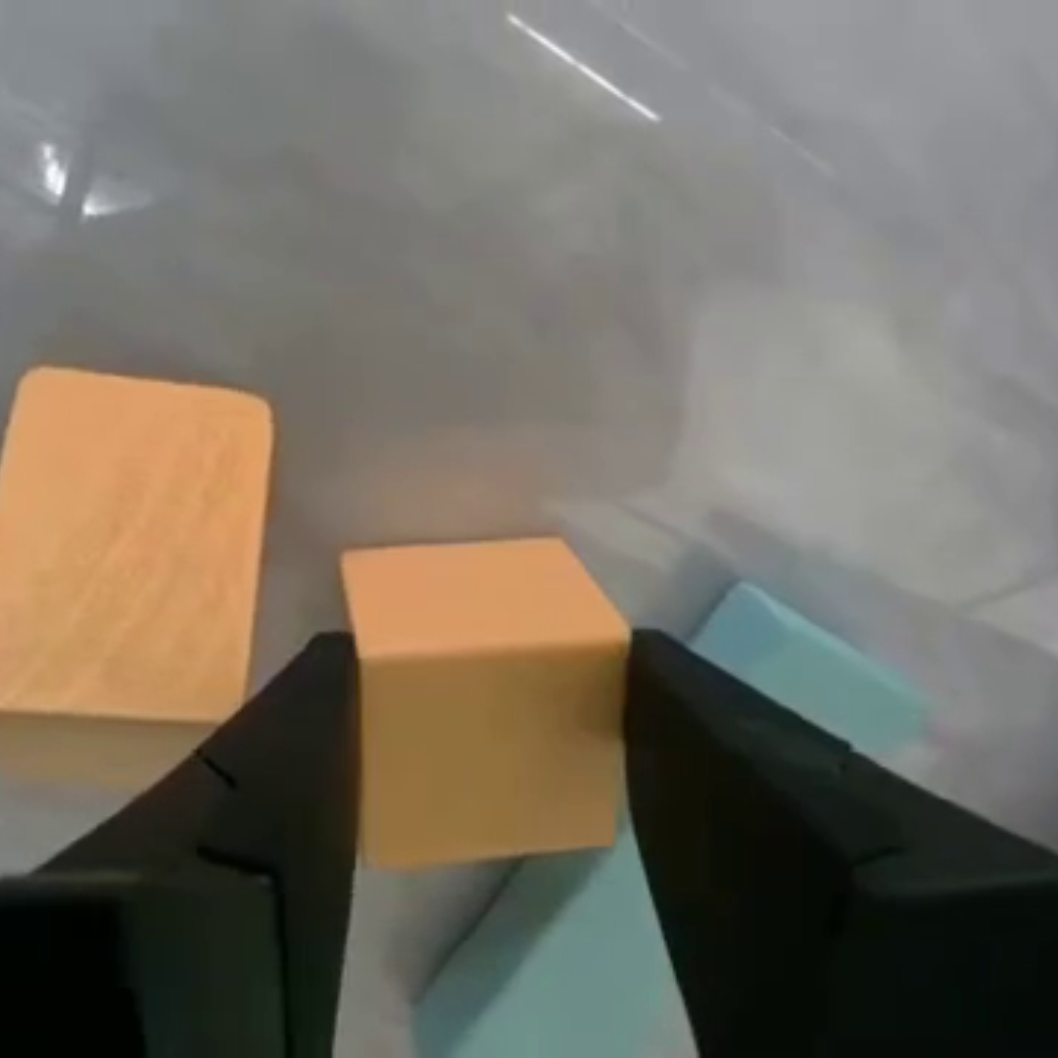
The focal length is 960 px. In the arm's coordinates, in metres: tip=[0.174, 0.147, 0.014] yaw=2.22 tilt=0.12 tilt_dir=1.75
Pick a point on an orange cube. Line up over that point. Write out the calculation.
Orange cube: at (486, 700)
Where the gripper would land: (514, 688)
Error right in the picture: about -0.006 m
Error up in the picture: about 0.004 m
Picture right, in the arm's axes = (cos(yaw), sin(yaw)) = (cos(2.22), sin(2.22)) = (-0.605, 0.797)
Picture up, in the arm's axes = (-sin(yaw), cos(yaw)) = (-0.797, -0.605)
Move = error right * picture right + error up * picture up = -0.006 * (-0.605, 0.797) + 0.004 * (-0.797, -0.605) = (0.000, -0.007) m
New position = tip + move = (0.174, 0.147) + (0.000, -0.007) = (0.174, 0.140) m
Distance to move = sqrt(0.000^2 + (-0.007)^2) = 0.007 m
Already lined up (within 0.02 m)? 0.007 < 0.02, so yes
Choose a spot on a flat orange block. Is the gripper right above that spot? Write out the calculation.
Flat orange block: at (116, 545)
Where the gripper would land: (514, 688)
Error right in the picture: about -0.043 m
Error up in the picture: about 0.018 m
Picture right, in the arm's axes = (cos(yaw), sin(yaw)) = (cos(2.22), sin(2.22)) = (-0.605, 0.797)
Picture up, in the arm's axes = (-sin(yaw), cos(yaw)) = (-0.797, -0.605)
Move = error right * picture right + error up * picture up = -0.043 * (-0.605, 0.797) + 0.018 * (-0.797, -0.605) = (0.012, -0.045) m
New position = tip + move = (0.174, 0.147) + (0.012, -0.045) = (0.186, 0.102) m
Distance to move = sqrt(0.012^2 + (-0.045)^2) = 0.047 m
Lined up (within 0.02 m)? 0.047 >= 0.02, so no
